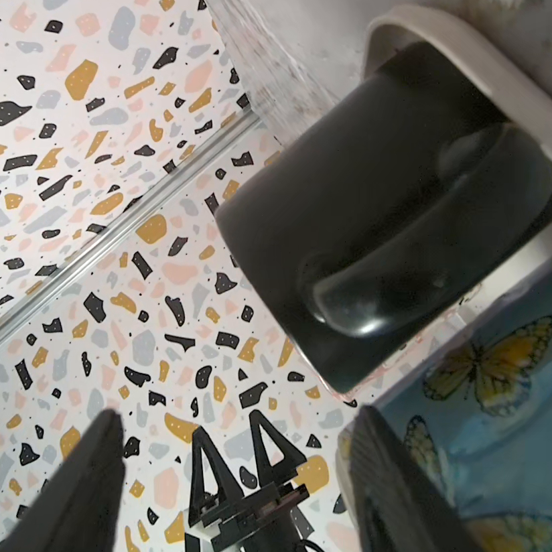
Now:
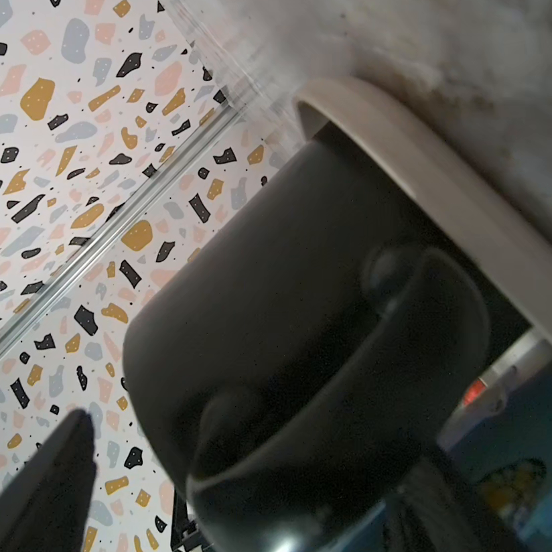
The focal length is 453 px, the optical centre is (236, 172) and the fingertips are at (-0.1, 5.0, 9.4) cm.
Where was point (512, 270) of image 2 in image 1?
out of view
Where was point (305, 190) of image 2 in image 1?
[370, 108]
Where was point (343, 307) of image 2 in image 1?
[418, 184]
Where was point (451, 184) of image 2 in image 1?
[511, 78]
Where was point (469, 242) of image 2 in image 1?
[529, 124]
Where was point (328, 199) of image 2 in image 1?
[392, 113]
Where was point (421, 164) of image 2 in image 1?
[489, 63]
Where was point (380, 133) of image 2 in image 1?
[457, 41]
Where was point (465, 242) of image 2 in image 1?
[526, 124]
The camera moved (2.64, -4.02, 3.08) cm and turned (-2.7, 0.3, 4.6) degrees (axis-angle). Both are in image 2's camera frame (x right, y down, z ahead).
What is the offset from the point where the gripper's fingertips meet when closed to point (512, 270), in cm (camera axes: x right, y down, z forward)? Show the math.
Match in image 1: out of view, so can't triangulate
Estimated depth ≈ 8.8 cm
Right of the camera = (x - centre x) × depth / focal length = (512 - 236) × 8.8 / 453 = 5.4 cm
Down from the camera = (y - centre y) × depth / focal length = (270 - 172) × 8.8 / 453 = 1.9 cm
From the fingertips = (right, down, depth) - fingertips = (5.4, 1.9, 8.8) - (-0.1, 5.0, 9.4) = (5.5, -3.1, -0.6) cm
Would closing now pinch that exact spot? no
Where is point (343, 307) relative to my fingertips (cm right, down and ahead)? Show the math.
Match in image 1: (418, 184)
Lens distortion: small
Without the rotation = (418, 184) rotated by (2.7, -0.3, -4.6) degrees = (415, 148)
Disparity in y = 148 - 307 = -159 px
Pixels from centre = 148 - 172 = -24 px
Depth = (focal length × move down - pixels from centre × move ahead) / disparity = (453 × (-4.02) - (-24) × 3.08) / (-159) = (-1821.06 - (-73.92)) / (-159) = -1747.14 / (-159) = 11.0 cm
Right of the camera ≈ 2.6 cm
Down from the camera ≈ 3.1 cm
From the fingertips = (right, down, depth) - fingertips = (2.6, 3.1, 11.0) - (-0.1, 5.0, 9.4) = (2.7, -1.9, 1.6) cm
Would closing now pinch that exact spot? no
